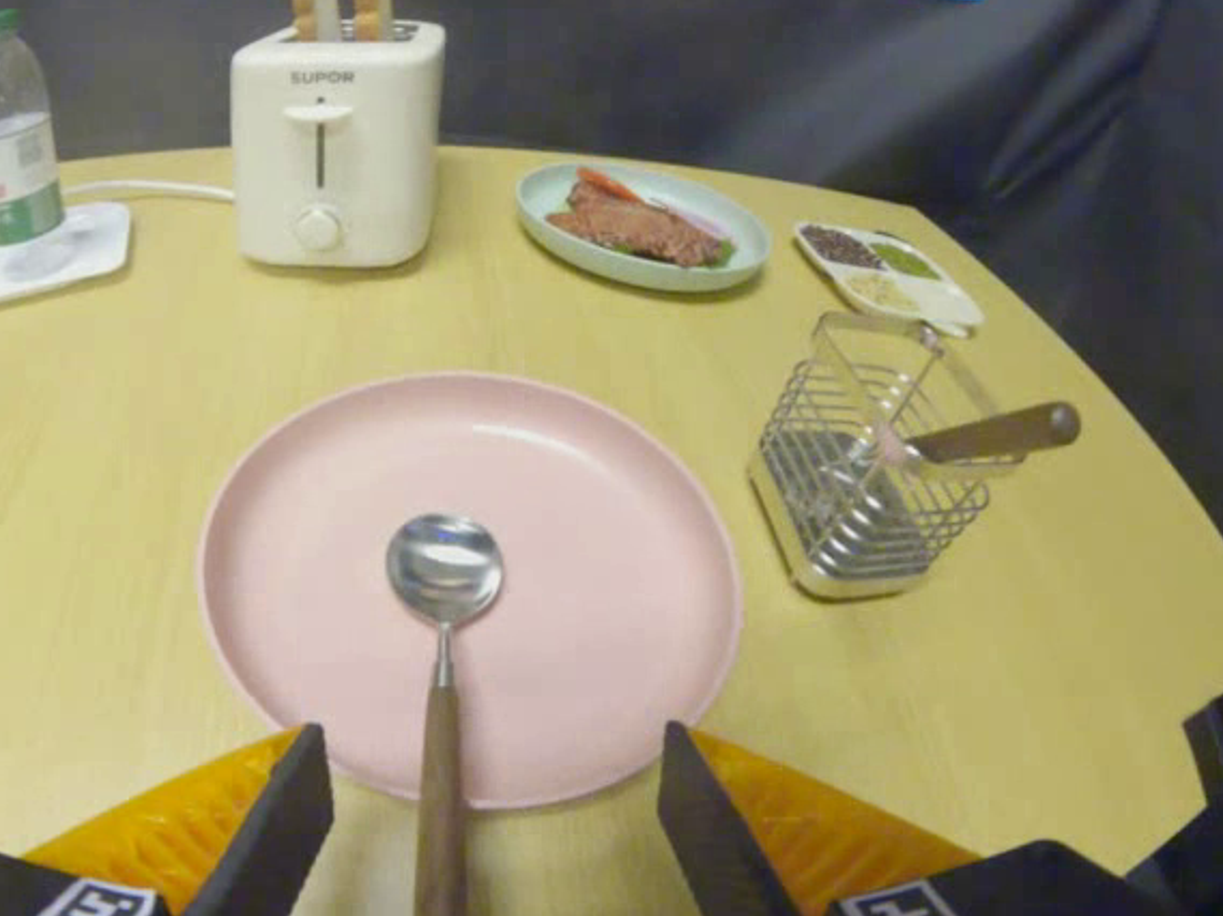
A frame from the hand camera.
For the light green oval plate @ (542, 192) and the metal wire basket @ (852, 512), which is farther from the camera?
light green oval plate
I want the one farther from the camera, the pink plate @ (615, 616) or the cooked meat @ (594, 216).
cooked meat
